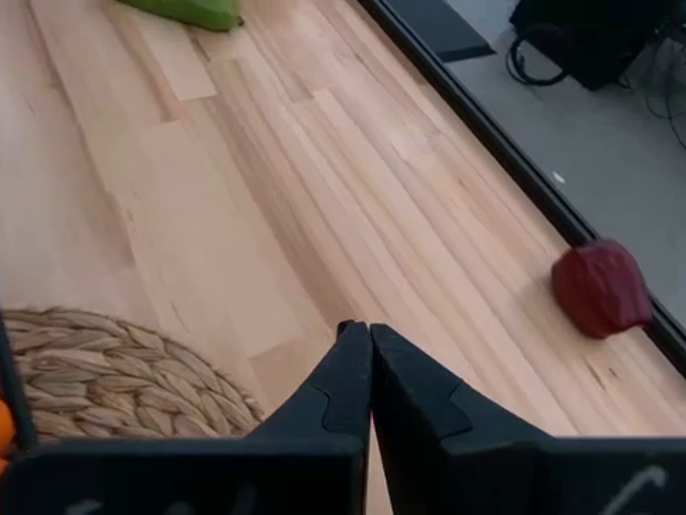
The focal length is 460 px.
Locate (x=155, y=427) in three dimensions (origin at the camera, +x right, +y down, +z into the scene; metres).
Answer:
(-0.116, 0.104, 0.280)

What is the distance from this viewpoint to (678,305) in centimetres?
172.4

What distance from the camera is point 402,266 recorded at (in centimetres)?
41.0

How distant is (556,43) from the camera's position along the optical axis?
234.5 cm

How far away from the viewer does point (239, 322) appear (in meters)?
0.344

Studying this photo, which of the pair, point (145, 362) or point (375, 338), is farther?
point (145, 362)

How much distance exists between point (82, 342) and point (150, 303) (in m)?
0.053

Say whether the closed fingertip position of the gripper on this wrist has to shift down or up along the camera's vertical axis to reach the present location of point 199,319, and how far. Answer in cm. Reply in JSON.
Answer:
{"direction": "down", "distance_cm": 2.6}

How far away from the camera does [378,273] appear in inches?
15.71

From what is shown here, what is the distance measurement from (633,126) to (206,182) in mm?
2518

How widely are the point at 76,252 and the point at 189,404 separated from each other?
14.9 cm

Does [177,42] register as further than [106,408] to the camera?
Yes

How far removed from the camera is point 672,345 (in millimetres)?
423

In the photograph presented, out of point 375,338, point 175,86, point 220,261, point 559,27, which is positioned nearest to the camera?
point 375,338

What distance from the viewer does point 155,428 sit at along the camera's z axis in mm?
279

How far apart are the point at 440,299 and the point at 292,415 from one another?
1.151 feet

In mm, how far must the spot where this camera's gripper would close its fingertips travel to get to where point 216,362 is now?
242

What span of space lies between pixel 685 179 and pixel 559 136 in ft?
2.088

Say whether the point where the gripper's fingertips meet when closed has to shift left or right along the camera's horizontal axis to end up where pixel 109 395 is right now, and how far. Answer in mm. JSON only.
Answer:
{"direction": "left", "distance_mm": 153}

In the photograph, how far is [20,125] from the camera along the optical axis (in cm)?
38.9

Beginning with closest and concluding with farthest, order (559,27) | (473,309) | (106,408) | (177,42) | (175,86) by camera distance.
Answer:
(106,408)
(473,309)
(175,86)
(177,42)
(559,27)

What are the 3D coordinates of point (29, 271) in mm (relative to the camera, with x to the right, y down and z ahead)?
(-225, 10, 324)

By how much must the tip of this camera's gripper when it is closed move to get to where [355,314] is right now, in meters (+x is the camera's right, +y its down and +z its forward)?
(0.002, 0.026, 0.263)

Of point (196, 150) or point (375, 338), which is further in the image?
point (196, 150)

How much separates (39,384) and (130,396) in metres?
0.055

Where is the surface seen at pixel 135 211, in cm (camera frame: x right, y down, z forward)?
(-17.0, -3.8, 37.2)

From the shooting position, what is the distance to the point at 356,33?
590 mm
